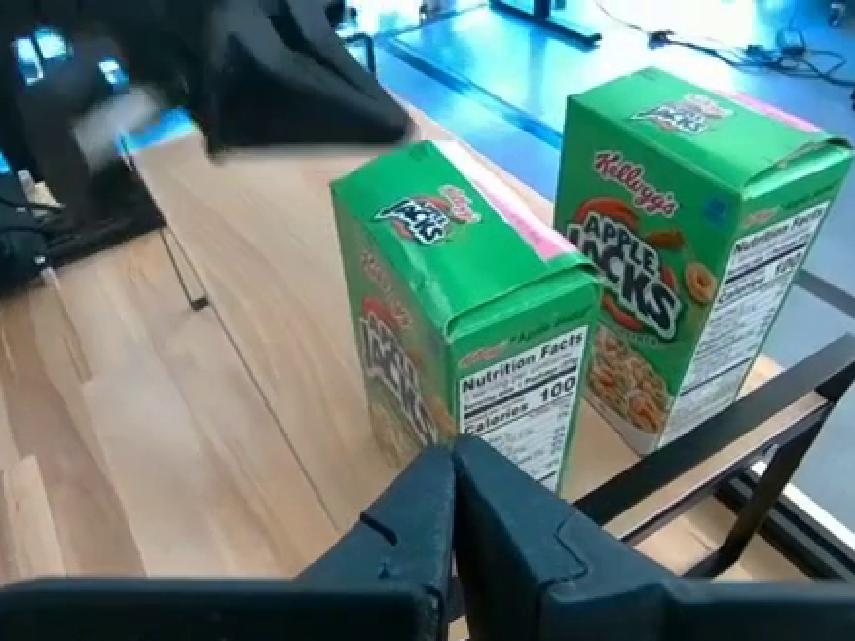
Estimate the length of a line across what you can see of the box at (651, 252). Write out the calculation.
True size ~ 8.1 cm
Endpoints: (555, 207), (775, 311)
Size in pixels = sqrt((775 - 555)**2 + (311 - 207)**2) = 243 px
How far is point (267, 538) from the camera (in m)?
0.401
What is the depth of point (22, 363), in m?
0.533
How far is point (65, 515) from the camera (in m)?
0.425
